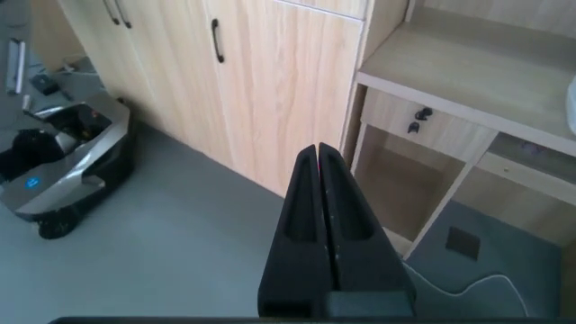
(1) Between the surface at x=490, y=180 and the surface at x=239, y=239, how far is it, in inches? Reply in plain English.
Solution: Measured point to point, the surface at x=239, y=239 and the surface at x=490, y=180 are 36in apart.
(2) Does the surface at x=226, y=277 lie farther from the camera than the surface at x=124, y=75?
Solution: no
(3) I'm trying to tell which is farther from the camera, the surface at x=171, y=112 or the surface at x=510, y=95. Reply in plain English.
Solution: In this photo, of the surface at x=171, y=112 and the surface at x=510, y=95, the more distant one is the surface at x=171, y=112.
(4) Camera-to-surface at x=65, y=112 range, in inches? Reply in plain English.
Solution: As far as I can tell, the surface at x=65, y=112 is 43in from the camera.
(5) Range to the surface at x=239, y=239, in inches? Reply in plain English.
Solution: In this image, the depth of the surface at x=239, y=239 is roughly 41in.
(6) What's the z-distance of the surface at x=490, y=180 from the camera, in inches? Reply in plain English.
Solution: The image puts the surface at x=490, y=180 at a depth of 42in.
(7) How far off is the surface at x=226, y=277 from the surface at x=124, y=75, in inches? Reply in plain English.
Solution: The surface at x=124, y=75 and the surface at x=226, y=277 are 34in apart.
